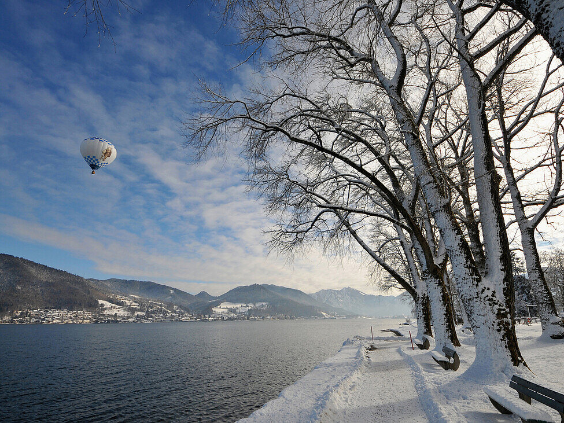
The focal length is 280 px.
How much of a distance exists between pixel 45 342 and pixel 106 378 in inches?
2061

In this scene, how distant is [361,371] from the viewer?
12.7 meters

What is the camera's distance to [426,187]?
8855 millimetres

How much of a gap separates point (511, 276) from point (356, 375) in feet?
24.0

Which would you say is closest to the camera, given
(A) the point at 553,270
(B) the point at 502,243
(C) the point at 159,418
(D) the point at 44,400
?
(B) the point at 502,243

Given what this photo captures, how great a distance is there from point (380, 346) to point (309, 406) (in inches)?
716

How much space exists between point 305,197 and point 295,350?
32.1 metres

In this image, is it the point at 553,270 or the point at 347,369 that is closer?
the point at 347,369

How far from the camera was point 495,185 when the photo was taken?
304 inches

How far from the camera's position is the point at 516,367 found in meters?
6.93

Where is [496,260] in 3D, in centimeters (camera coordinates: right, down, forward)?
(586, 133, 762)

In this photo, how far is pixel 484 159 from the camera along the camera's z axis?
7654 millimetres

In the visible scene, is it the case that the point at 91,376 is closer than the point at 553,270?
Yes

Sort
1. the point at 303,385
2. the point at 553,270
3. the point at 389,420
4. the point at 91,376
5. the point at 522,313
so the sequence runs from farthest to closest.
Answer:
the point at 522,313, the point at 553,270, the point at 91,376, the point at 303,385, the point at 389,420

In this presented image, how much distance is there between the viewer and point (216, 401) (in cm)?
1627

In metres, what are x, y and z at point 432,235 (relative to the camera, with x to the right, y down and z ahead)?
(9.46, 1.46, 17.52)

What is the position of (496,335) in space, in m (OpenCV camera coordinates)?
(5.53, 3.19, 7.19)

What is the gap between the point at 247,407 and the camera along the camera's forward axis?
575 inches

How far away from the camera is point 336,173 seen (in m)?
13.0

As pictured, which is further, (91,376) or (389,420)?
(91,376)

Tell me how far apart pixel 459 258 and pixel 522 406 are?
415cm

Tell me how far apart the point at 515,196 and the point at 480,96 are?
33.0 ft

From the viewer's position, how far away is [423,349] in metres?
16.2
